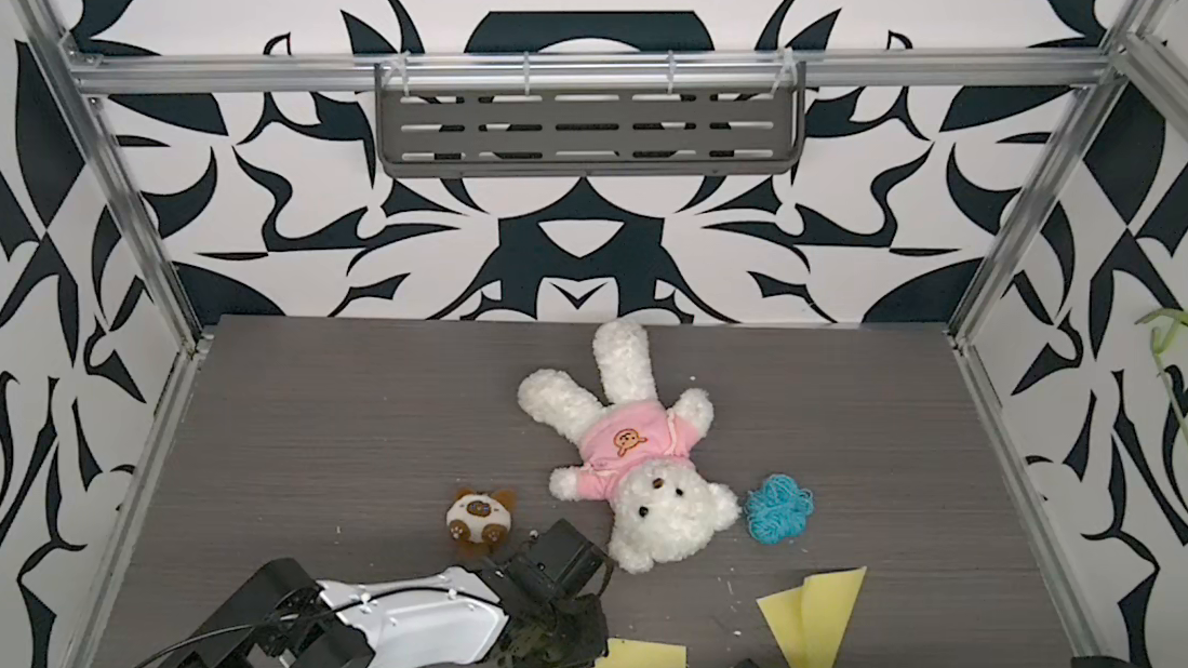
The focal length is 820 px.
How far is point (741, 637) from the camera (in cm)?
92.9
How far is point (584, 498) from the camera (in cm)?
101.4
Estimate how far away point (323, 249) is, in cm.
117.0
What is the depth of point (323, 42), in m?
0.929
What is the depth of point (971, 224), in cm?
114.5
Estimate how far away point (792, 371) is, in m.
1.213
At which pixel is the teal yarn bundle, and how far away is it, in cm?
(778, 512), 100.0 cm
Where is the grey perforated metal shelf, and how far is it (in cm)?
(518, 116), 94.7 cm
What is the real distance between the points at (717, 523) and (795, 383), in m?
0.345
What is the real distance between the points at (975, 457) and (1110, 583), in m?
0.223
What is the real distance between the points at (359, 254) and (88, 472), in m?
0.452
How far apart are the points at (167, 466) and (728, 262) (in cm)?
82.7
